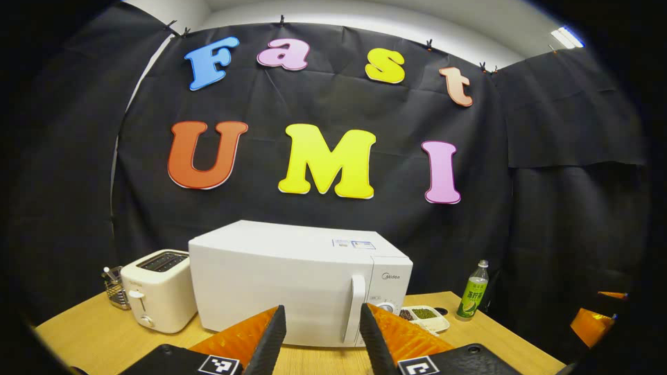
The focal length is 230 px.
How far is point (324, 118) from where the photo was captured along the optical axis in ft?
2.561

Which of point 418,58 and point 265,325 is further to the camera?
point 418,58

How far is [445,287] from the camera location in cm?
74.4

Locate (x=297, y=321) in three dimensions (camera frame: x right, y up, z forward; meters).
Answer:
(-0.061, -0.260, 0.313)

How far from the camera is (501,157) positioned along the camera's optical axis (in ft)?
2.685

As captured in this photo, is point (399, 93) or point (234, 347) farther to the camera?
point (399, 93)

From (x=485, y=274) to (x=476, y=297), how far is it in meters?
0.069

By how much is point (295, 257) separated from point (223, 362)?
272 millimetres

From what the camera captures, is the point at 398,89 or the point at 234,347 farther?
the point at 398,89

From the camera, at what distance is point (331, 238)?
46.8 cm

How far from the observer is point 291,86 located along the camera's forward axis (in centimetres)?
76.8

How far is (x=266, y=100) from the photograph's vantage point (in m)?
0.752

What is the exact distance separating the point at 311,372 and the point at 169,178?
79.1cm

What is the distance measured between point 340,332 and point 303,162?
0.597 meters

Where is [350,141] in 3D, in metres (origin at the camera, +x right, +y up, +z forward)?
(0.061, 0.188, 0.782)

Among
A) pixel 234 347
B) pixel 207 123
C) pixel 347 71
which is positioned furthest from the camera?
pixel 347 71

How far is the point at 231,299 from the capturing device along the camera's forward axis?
0.308m

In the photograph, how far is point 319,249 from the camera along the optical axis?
1.221 ft

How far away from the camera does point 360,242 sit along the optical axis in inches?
17.90

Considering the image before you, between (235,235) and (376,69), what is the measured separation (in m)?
0.893

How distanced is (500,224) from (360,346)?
33.75 inches

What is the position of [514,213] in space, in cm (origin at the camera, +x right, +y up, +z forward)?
(81.3, -9.9, 74.6)

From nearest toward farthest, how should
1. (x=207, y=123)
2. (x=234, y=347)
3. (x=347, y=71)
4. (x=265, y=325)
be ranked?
(x=234, y=347)
(x=265, y=325)
(x=207, y=123)
(x=347, y=71)
